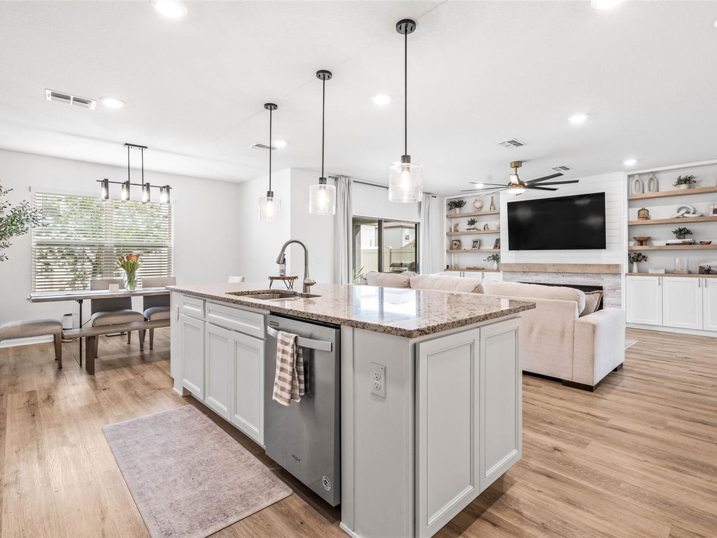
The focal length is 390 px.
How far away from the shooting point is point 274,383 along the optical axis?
2.03 metres

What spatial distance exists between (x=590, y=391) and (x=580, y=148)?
124 inches

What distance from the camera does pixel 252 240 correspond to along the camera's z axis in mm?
7013

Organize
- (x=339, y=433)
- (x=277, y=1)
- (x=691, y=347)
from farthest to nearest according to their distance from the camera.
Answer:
(x=691, y=347) > (x=277, y=1) > (x=339, y=433)

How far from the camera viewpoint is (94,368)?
3911mm

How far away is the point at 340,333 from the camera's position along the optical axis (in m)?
1.68

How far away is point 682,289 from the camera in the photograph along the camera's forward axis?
5.65m

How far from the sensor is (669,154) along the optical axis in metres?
5.21

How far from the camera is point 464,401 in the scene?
1.66 m

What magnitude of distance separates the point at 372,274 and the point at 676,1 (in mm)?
3734

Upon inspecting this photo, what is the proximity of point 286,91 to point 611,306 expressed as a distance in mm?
6127

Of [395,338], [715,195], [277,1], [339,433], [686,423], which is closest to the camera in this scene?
[395,338]

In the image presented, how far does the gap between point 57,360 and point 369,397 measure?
4156 millimetres

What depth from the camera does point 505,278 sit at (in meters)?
7.64

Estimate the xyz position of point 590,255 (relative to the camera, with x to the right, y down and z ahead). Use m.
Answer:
(3.99, -0.24, 6.64)

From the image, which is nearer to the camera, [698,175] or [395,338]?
[395,338]

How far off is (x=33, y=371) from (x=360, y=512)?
4120 mm

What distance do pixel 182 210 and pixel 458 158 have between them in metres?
4.63

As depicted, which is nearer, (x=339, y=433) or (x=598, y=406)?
(x=339, y=433)

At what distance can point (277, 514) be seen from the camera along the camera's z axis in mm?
1787

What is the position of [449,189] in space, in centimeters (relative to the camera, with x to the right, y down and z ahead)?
(187, -164, 791)

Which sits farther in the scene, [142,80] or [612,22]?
[142,80]

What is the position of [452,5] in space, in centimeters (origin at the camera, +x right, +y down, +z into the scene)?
(52, -145, 213)
